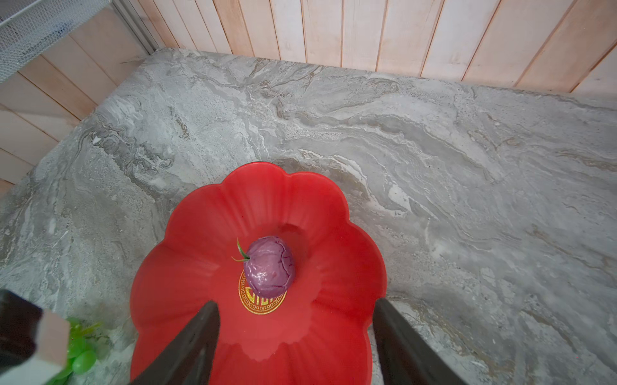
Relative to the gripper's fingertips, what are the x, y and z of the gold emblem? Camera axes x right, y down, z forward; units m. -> (-0.039, 0.073, 0.148)
